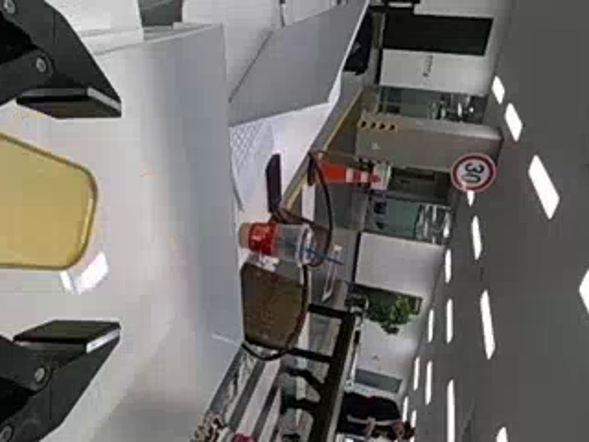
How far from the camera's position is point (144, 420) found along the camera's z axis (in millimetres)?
396

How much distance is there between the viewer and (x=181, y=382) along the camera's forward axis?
43.6 centimetres

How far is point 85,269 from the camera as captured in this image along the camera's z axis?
0.306 metres

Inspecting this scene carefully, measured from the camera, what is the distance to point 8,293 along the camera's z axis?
245 mm

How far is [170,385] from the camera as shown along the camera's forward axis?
42.4 centimetres

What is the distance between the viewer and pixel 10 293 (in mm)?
247
